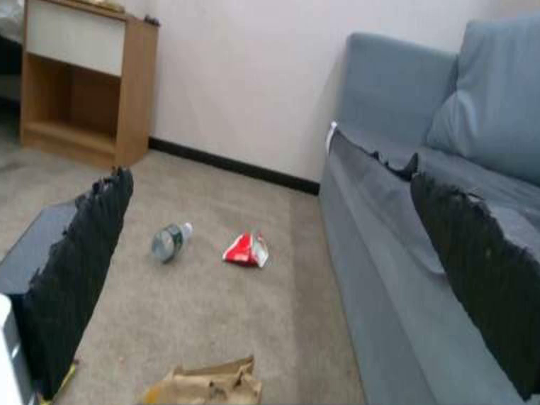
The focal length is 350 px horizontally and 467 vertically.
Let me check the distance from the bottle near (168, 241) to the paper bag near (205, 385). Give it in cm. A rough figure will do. 39 cm
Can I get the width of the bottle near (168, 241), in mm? It measures about 67 mm.
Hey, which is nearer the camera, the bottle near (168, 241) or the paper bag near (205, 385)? The paper bag is closer to the camera.
